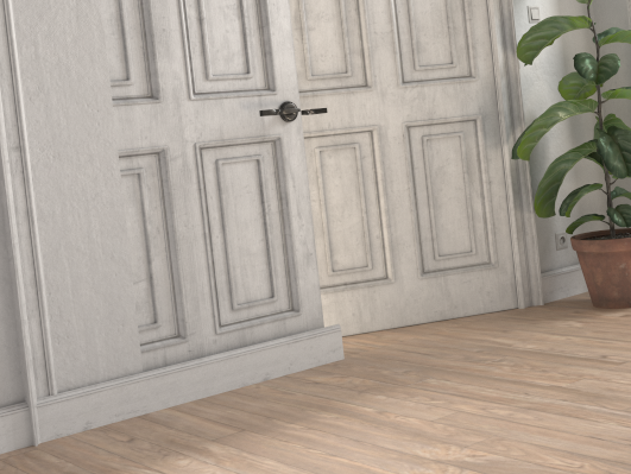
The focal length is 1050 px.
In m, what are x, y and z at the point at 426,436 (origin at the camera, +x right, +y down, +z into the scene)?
(0.31, 0.56, 3.02)

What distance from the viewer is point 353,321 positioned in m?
4.64

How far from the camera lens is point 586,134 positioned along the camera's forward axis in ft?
16.6

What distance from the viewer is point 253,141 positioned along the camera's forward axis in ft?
13.1

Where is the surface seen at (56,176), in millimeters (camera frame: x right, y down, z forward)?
(-845, -201, 3528)

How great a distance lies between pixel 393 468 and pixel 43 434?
4.22 feet

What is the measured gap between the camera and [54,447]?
3.42m

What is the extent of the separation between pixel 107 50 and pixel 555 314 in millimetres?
2207

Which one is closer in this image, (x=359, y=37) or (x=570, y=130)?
(x=359, y=37)

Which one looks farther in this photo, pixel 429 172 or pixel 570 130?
pixel 570 130

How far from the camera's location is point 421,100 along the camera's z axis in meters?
4.64

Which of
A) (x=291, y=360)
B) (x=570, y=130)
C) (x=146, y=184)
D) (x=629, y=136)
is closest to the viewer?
(x=146, y=184)

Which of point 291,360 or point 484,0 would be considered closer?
point 291,360

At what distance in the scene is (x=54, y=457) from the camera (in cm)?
329

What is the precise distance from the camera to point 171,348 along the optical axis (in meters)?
3.80

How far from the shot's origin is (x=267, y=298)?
405 cm

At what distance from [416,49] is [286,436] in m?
2.09

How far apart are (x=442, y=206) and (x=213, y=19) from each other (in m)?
1.42

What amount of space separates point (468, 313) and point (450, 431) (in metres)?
1.76

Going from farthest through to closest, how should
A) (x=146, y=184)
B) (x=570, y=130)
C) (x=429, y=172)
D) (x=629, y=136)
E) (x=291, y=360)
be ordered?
1. (x=570, y=130)
2. (x=429, y=172)
3. (x=629, y=136)
4. (x=291, y=360)
5. (x=146, y=184)

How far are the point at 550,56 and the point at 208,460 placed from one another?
2.76 meters

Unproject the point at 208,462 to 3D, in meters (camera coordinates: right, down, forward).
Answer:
(-0.30, 0.63, 3.04)

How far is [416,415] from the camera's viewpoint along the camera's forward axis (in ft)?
10.7
